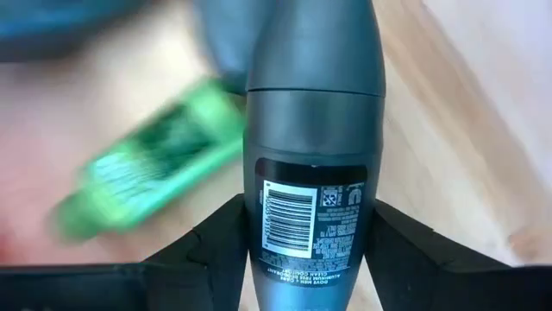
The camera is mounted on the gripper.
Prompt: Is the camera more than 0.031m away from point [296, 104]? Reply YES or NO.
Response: YES

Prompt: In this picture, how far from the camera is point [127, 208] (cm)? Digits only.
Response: 12.7

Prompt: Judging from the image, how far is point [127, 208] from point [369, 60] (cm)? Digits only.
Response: 11.8

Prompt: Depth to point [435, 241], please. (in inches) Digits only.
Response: 2.7

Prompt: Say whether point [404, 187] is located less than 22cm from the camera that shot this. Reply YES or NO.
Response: YES

